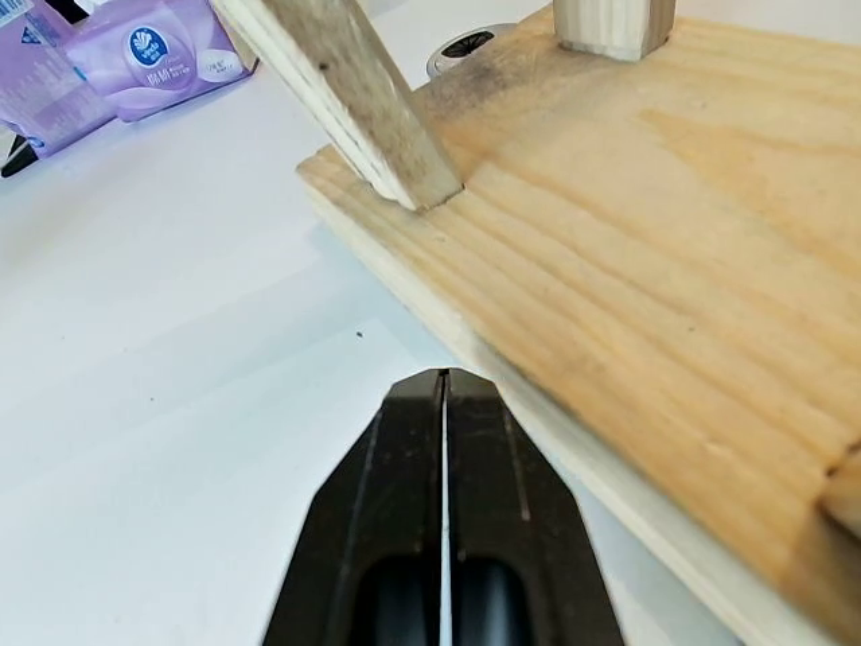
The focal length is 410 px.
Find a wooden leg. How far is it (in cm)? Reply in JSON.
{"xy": [623, 30], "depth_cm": 14.5}
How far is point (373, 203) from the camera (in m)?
0.139
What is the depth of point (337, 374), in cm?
12.4
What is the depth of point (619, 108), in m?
0.135
